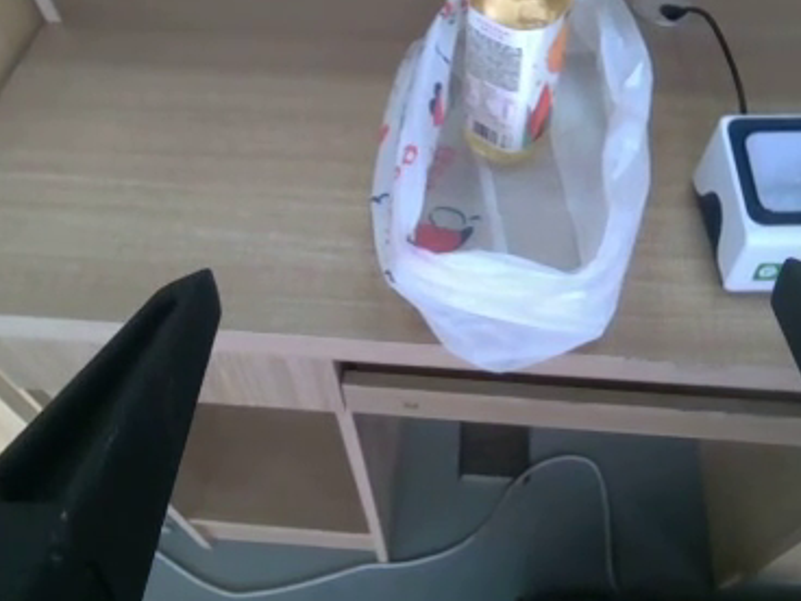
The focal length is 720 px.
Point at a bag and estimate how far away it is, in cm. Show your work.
Position in the image: (516, 234)
Opposite edges: (378, 163), (648, 170)
Size in the image = √((648 − 378)² + (170 − 163)²) = 270 px
Real size ≈ 18.9 cm
Depth = focal length × real size / size in the image = 720 × 18.9 / 270 = 50.4 cm
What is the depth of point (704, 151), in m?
0.587
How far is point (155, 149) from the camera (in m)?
0.588
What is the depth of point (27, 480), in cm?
8.6
